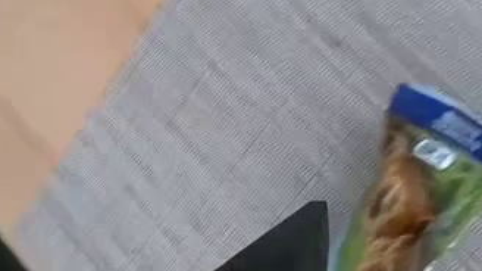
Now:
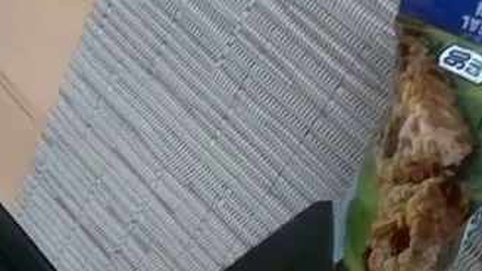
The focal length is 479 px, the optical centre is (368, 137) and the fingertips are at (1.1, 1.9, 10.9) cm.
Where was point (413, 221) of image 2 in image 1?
[389, 265]
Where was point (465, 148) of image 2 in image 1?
[430, 214]
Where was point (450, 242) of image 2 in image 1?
out of view
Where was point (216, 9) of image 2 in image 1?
[235, 82]
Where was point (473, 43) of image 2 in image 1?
[440, 140]
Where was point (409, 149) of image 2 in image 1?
[389, 212]
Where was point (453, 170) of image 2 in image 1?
[421, 229]
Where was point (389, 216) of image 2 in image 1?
[372, 260]
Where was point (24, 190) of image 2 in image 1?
[27, 216]
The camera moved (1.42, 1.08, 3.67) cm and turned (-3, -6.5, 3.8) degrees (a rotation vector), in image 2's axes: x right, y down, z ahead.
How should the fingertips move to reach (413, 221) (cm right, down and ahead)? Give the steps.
Match in image 1: (389, 265)
Lens distortion: small
Corrected for the turn = (389, 265) rotated by (3, 6.5, -3.8) degrees = (451, 236)
Parallax in x = 451 − 413 = 38 px
Pixels from centre = 451 − 368 = 83 px
Depth = (focal length × move right − pixels from centre × move ahead) ÷ parallax = (479 × 1.42 − 83 × 3.67) ÷ 38 = (680.18 − 304.61) ÷ 38 = 375.57 ÷ 38 = 9.9 cm
Right of the camera = (x − centre x) × depth ÷ focal length = (413 − 368) × 9.9 ÷ 479 = 0.9 cm
Down from the camera = (y − centre y) × depth ÷ focal length = (221 − 137) × 9.9 ÷ 479 = 1.7 cm
Offset = (right, down, depth) − fingertips = (0.9, 1.7, 9.9) − (1.1, 1.9, 10.9) = (-0.2, -0.2, -1.0) cm
Would the fingertips close on that exact spot? yes
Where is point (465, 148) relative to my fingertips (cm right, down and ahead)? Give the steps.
Match in image 1: (430, 214)
Lens distortion: small
Corrected for the turn = (430, 214) rotated by (3, 6.5, -3.8) degrees = (490, 184)
Parallax in y = 184 − 148 = 36 px
Pixels from centre = 184 − 137 = 47 px
Depth = (focal length × move down − pixels from centre × move ahead) ÷ parallax = (479 × 1.08 − 47 × 3.67) ÷ 36 = (517.32 − 172.49) ÷ 36 = 344.83 ÷ 36 = 9.6 cm
Right of the camera = (x − centre x) × depth ÷ focal length = (465 − 368) × 9.6 ÷ 479 = 1.9 cm
Down from the camera = (y − centre y) × depth ÷ focal length = (148 − 137) × 9.6 ÷ 479 = 0.2 cm
Offset = (right, down, depth) − fingertips = (1.9, 0.2, 9.6) − (1.1, 1.9, 10.9) = (0.8, -1.7, -1.3) cm
Would the fingertips close on that exact spot? no
